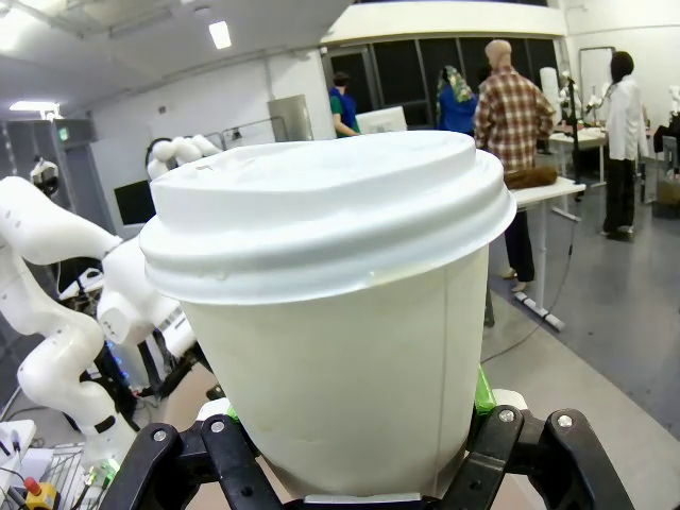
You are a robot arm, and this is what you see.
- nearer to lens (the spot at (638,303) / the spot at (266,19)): The spot at (638,303).
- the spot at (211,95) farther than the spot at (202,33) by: 2.05 m.
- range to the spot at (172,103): 5.51 m.
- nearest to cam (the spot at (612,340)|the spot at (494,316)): The spot at (612,340).
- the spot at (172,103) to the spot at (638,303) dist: 6.52 m.
